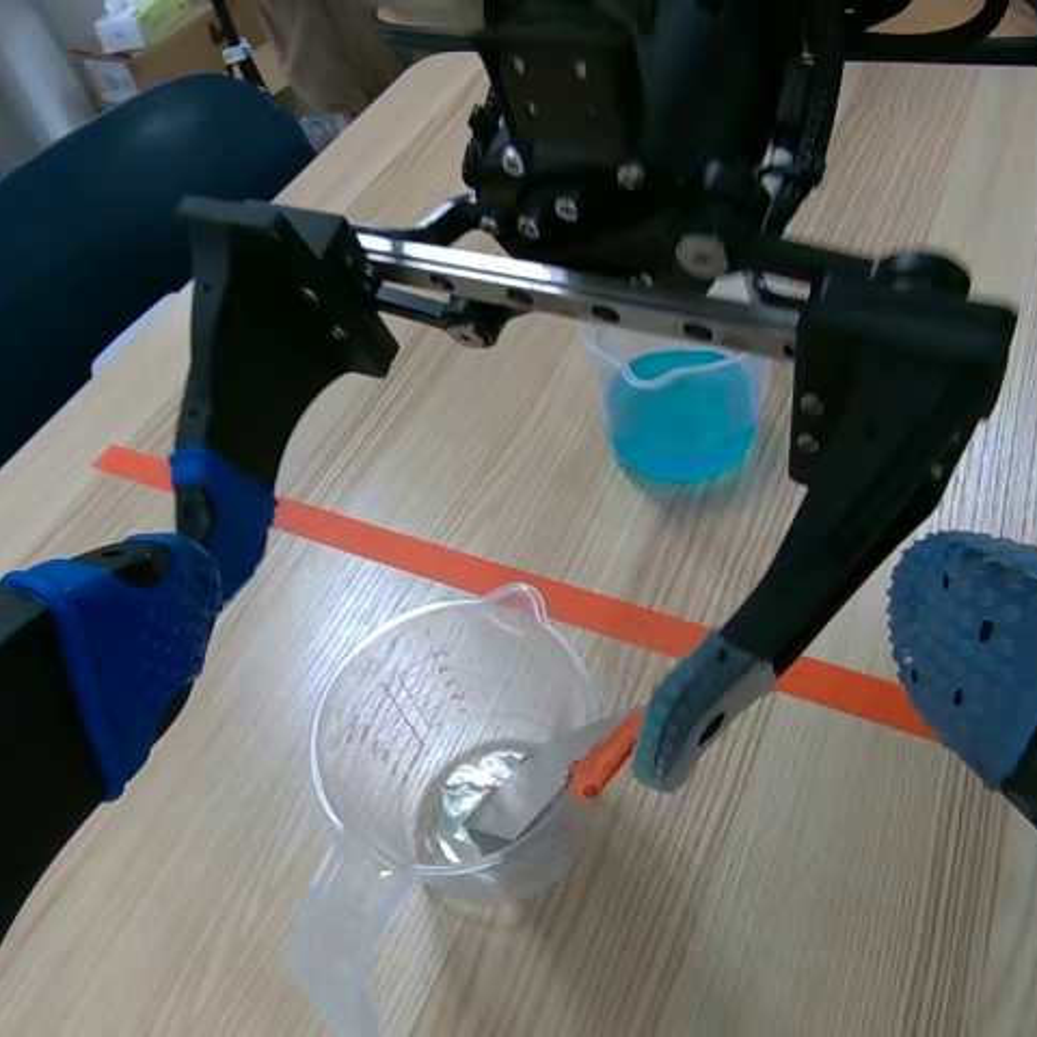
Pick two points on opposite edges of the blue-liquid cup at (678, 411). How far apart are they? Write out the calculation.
Real size ~ 7.5 cm
Endpoints: (604, 399), (757, 425)
Size in the image = sqrt((757 - 604)**2 + (425 - 399)**2) = 155 px
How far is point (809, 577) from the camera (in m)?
0.134
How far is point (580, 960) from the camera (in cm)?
30.1
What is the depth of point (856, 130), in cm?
59.0
